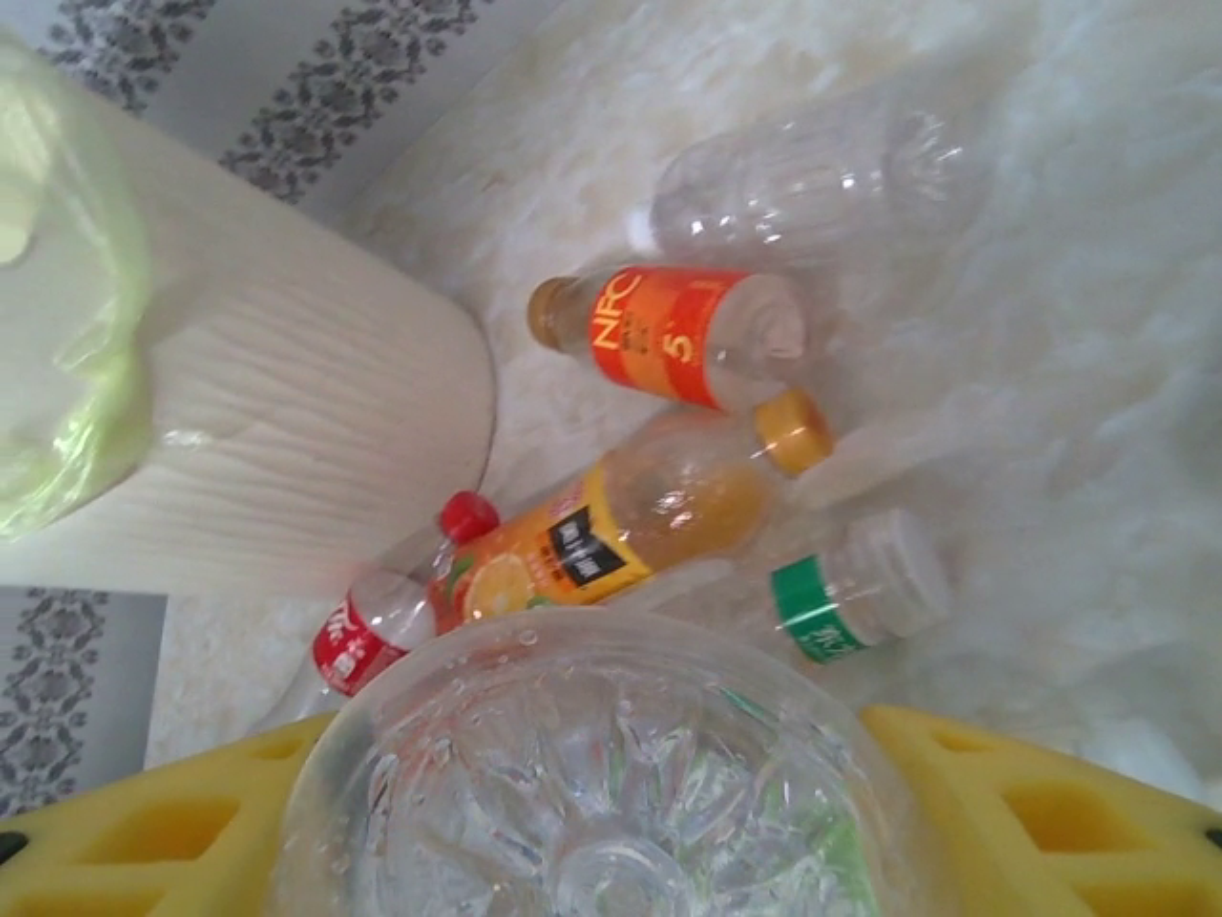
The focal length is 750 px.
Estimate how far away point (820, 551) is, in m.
0.253
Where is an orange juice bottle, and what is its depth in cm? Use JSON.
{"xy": [697, 335], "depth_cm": 28.8}
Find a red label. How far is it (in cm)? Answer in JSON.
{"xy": [350, 654], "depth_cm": 40.0}
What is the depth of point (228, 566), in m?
0.382
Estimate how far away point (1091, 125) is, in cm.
27.2
